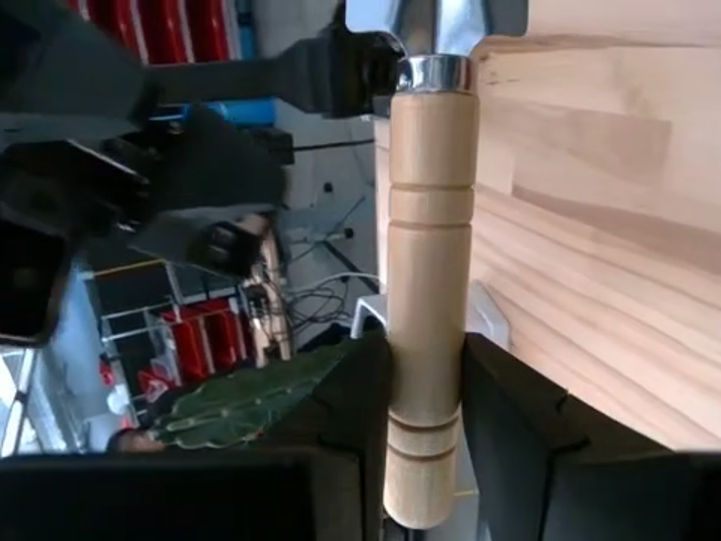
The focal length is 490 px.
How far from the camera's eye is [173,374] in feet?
17.265

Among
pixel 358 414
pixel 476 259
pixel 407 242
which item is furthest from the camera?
pixel 476 259

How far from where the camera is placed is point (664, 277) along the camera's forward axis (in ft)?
1.157

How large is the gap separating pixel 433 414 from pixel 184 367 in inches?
218.06

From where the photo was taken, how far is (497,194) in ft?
1.667

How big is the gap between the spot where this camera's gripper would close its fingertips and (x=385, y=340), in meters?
0.014

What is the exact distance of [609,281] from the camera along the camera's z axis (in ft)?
1.312

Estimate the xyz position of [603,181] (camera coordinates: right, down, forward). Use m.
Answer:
(0.197, -0.073, 0.385)

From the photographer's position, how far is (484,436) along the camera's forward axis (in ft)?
0.267

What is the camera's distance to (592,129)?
38.4 cm

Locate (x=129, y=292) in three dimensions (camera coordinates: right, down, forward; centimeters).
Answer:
(-233.7, 22.1, 501.5)

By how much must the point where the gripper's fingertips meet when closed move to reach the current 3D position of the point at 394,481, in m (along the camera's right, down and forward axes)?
(-0.007, 0.026, -0.003)

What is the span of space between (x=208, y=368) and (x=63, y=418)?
1.617 meters

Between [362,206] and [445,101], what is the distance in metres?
2.800

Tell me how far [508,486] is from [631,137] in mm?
359

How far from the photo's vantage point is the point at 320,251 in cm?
365.7

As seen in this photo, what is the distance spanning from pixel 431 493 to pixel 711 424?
1.133ft

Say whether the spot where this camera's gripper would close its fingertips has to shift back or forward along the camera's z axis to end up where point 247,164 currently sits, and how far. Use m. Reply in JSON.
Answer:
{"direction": "forward", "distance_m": 0.045}

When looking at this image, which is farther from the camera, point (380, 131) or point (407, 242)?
point (380, 131)

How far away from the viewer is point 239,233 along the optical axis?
221mm

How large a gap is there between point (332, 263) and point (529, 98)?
3.098m

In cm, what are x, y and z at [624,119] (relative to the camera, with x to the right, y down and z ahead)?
(19.8, -11.3, 35.5)

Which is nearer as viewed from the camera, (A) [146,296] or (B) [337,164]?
(B) [337,164]

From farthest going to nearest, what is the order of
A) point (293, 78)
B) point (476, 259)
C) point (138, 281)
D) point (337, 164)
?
point (138, 281) > point (337, 164) > point (476, 259) > point (293, 78)

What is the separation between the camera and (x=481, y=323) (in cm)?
53.5

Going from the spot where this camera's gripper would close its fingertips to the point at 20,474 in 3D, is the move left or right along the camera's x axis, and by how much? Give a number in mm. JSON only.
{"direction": "left", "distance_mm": 40}

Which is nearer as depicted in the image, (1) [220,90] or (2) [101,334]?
(1) [220,90]
